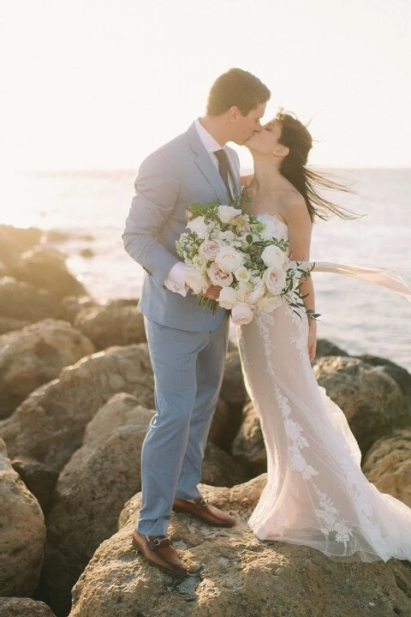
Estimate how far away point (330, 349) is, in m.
8.12
